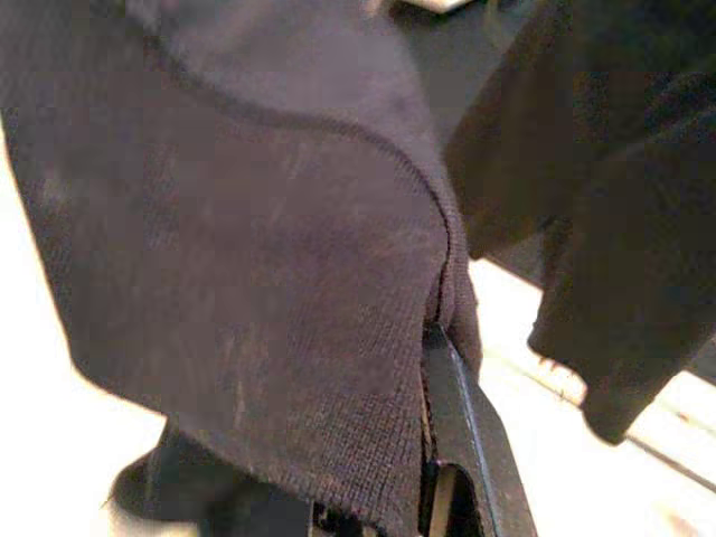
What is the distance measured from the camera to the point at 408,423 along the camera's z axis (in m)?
0.069

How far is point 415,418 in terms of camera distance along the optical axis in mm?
69

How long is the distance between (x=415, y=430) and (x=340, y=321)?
0.023m

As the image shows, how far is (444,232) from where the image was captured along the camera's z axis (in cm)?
9.3

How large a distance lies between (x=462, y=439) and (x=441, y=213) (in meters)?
0.045

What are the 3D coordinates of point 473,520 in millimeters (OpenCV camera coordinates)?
(16, 37, 64)

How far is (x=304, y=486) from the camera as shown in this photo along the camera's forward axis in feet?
0.221

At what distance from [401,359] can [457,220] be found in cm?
3.6

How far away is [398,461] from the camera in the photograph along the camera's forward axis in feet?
0.216

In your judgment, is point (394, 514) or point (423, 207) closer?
point (394, 514)

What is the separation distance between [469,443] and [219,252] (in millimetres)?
68

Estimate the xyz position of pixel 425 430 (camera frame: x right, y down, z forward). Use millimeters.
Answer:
(10, 26, 70)

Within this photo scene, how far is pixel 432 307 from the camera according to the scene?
0.303ft

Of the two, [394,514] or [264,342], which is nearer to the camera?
[394,514]

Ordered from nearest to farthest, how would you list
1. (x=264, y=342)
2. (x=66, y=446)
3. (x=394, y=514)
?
(x=394, y=514) → (x=264, y=342) → (x=66, y=446)

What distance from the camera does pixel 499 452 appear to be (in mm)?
71

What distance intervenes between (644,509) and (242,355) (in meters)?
1.005

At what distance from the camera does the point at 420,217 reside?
9.1 centimetres

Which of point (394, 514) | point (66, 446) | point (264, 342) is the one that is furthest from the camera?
point (66, 446)

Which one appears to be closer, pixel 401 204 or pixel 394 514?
pixel 394 514

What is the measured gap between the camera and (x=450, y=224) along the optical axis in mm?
94

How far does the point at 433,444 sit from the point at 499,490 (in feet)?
0.036

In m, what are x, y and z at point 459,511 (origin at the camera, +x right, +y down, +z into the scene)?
(0.014, 0.036, 0.064)
